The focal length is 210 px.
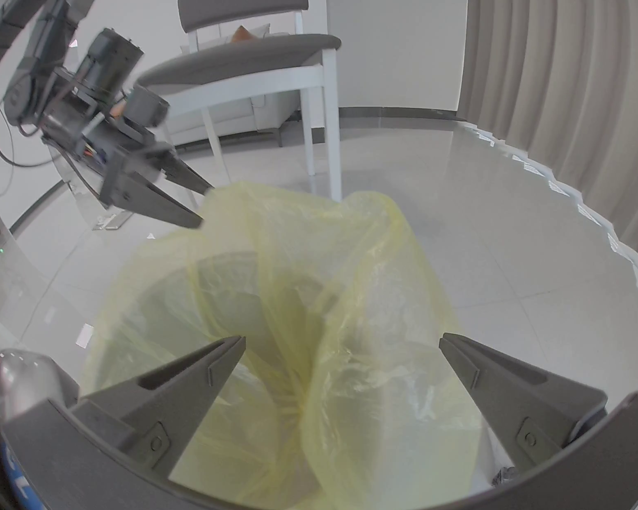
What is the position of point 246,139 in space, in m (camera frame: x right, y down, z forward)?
(-0.538, -0.819, 1.363)

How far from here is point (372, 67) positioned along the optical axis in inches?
50.39

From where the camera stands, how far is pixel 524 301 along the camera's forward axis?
0.33 meters

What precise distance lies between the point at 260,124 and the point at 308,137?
0.49 meters

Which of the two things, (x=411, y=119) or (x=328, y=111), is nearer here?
(x=328, y=111)

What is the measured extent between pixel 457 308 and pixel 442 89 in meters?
1.96

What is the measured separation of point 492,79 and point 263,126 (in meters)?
1.61

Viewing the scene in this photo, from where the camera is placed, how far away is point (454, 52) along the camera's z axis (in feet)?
3.48

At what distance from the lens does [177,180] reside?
0.22 metres

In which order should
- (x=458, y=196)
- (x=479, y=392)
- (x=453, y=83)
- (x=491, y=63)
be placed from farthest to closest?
(x=453, y=83) → (x=491, y=63) → (x=458, y=196) → (x=479, y=392)

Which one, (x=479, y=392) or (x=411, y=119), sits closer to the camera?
(x=479, y=392)

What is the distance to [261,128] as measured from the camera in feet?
3.45

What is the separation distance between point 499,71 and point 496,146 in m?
0.55

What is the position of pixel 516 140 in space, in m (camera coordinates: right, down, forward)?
(1.220, -0.688, 0.857)

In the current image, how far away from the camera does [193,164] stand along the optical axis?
1123 millimetres

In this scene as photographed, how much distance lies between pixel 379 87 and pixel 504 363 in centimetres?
199.5

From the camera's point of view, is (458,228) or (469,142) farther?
(469,142)

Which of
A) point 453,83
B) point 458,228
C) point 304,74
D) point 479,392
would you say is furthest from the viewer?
point 453,83

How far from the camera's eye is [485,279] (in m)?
0.39

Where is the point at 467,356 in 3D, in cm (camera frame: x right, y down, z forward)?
(5.8, 4.2, 6.9)

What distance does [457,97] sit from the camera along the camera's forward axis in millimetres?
1328

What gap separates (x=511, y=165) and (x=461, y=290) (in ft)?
3.32

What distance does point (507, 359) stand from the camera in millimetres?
53
